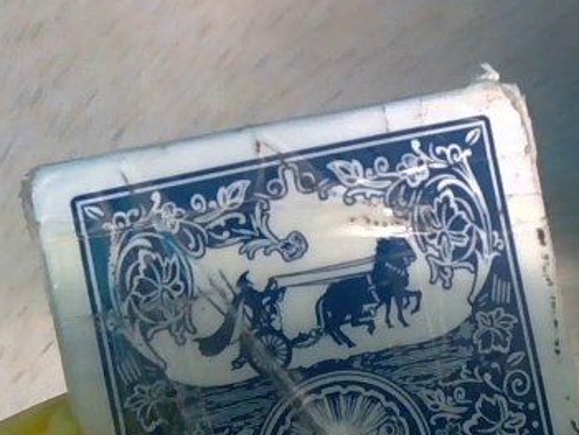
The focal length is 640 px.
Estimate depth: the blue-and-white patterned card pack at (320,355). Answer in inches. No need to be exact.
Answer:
3
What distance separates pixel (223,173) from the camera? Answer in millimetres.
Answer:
80
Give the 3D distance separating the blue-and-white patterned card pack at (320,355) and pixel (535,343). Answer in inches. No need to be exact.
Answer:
1
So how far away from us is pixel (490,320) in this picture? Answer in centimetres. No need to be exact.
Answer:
8
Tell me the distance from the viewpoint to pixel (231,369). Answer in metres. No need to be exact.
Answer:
0.08
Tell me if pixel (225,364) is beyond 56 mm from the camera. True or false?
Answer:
True.
